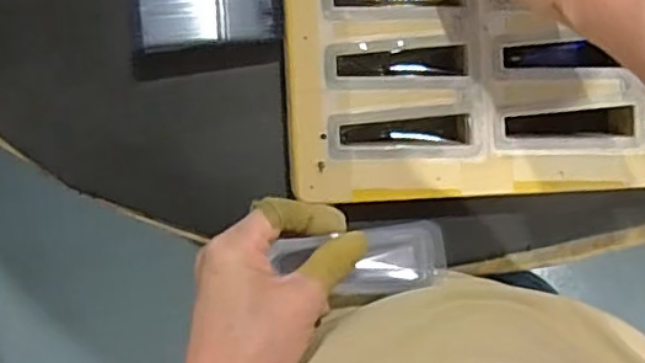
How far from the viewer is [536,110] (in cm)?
50.8

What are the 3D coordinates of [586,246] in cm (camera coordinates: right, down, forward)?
(20.9, 5.0, 57.6)

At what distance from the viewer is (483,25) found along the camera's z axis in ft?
1.60

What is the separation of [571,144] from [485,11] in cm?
11.4

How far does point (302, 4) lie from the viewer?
47.2 cm

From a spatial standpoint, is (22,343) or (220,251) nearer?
(220,251)

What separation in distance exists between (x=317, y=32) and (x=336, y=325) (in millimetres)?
200

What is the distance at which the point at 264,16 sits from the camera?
0.48 metres

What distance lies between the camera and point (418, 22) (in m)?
0.48

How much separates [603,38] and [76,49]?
35.5 centimetres

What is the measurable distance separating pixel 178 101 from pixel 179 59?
3.2 cm

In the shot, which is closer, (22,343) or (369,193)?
(369,193)

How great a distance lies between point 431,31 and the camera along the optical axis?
1.595ft

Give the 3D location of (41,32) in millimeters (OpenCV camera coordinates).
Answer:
(-209, -110, 487)

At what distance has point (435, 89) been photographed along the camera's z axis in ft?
1.62

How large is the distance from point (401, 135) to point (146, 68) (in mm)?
195

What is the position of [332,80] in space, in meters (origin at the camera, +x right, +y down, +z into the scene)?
(0.006, -0.071, 0.483)

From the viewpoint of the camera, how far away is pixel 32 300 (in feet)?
4.34

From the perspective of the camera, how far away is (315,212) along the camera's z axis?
1.350ft

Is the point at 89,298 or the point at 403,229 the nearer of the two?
the point at 403,229

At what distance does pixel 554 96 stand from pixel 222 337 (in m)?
0.29

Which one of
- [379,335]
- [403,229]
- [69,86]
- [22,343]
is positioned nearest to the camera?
[379,335]

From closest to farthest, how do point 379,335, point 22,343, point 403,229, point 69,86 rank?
point 379,335
point 403,229
point 69,86
point 22,343
